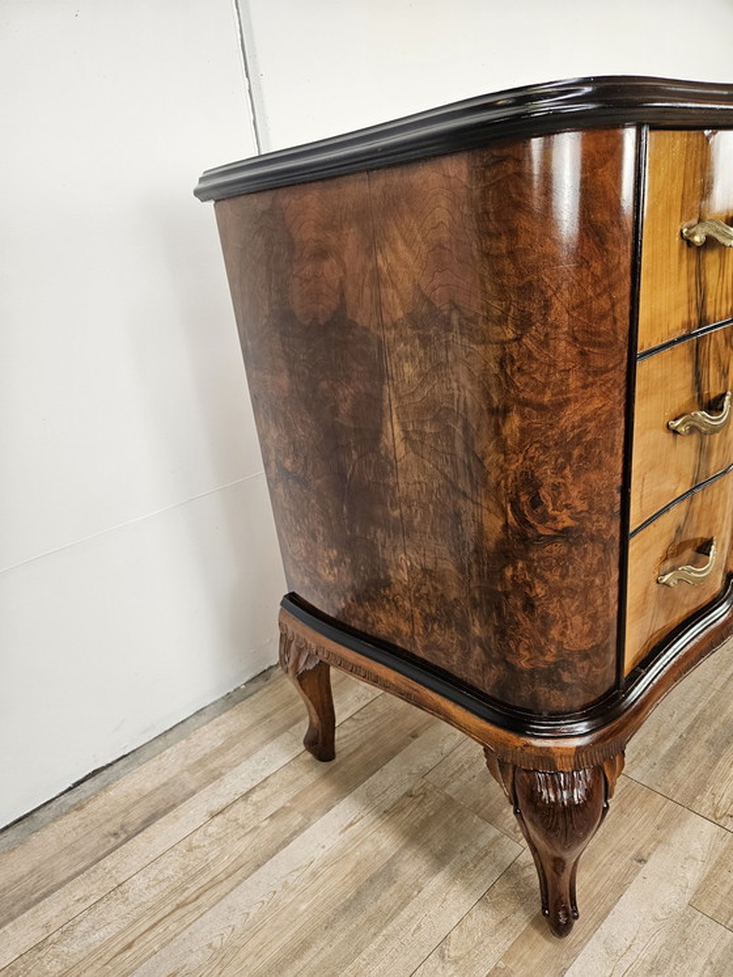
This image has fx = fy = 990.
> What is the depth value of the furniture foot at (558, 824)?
1093mm
